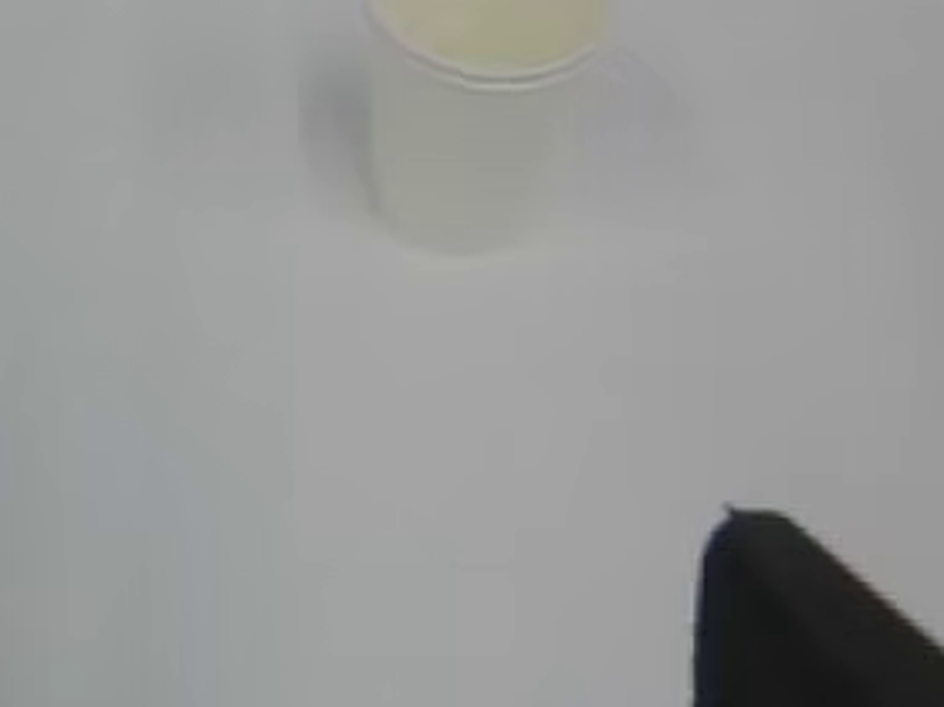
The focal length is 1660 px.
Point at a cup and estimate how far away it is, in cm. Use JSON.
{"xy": [485, 5], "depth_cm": 49.8}
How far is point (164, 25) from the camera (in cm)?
58.1
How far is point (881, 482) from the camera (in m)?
0.464
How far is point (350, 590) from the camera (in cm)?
43.3
